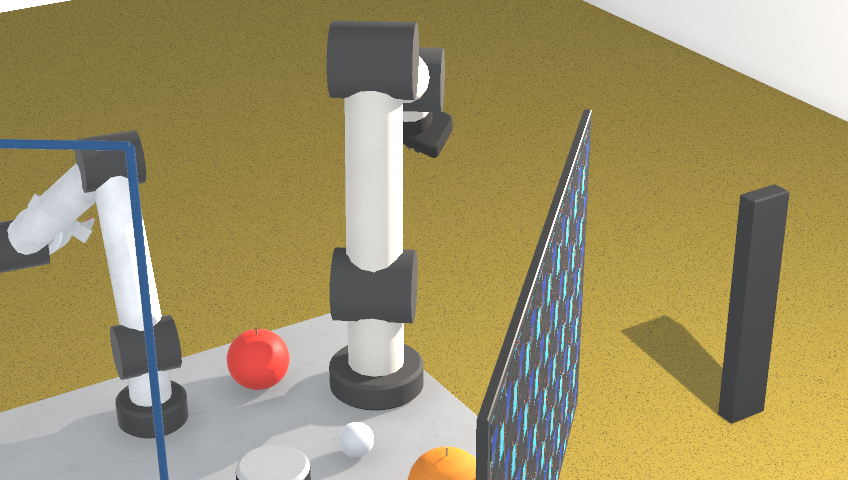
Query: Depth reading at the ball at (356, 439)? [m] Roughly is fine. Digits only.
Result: 1.6
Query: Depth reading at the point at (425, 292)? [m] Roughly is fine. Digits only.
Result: 3.9
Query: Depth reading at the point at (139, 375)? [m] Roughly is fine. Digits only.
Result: 1.7
